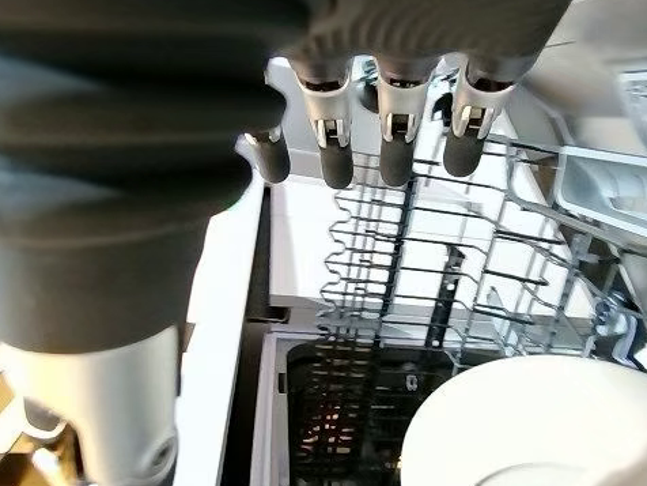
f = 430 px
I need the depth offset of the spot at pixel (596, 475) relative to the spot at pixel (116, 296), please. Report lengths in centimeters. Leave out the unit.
5.2
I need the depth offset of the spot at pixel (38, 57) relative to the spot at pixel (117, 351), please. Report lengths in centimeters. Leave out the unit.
-2.1
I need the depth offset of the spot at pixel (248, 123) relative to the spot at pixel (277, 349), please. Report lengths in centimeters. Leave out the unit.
-42.4
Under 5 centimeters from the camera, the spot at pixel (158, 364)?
no
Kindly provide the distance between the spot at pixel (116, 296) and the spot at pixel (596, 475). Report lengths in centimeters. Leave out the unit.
13.1
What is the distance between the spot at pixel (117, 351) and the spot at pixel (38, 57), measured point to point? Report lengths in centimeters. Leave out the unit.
4.1
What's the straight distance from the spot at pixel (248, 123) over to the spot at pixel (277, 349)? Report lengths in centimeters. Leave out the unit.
44.9
